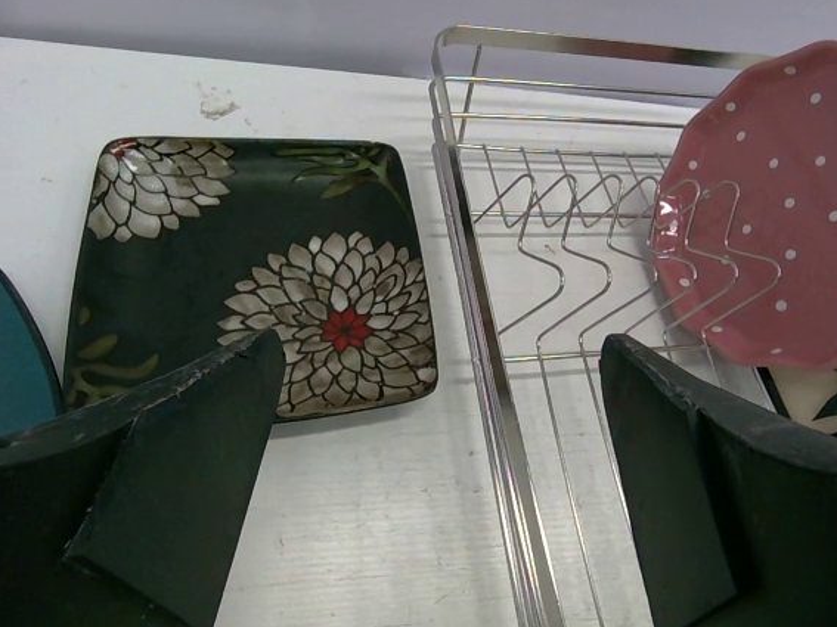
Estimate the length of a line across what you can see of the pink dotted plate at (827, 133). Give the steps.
Actual size ≈ 18.9 cm
Edge pixels: (797, 50), (797, 366)
Size in the image = 366 - 50 = 316 px
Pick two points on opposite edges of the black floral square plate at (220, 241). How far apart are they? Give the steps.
Actual size ≈ 19.5 cm
Edge pixels: (77, 275), (426, 283)
Size in the image = √((426 - 77)² + (283 - 275)²) = 349 px
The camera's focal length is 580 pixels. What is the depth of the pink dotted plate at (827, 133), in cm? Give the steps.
Distance = focal length · actual size / size in the image = 580 · 18.9 / 316 = 34.7 cm
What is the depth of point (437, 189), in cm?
43.7
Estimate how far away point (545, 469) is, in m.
0.344
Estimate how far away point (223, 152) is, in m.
0.382
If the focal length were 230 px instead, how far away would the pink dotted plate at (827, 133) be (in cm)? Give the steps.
Distance = focal length · actual size / size in the image = 230 · 18.9 / 316 = 13.8 cm
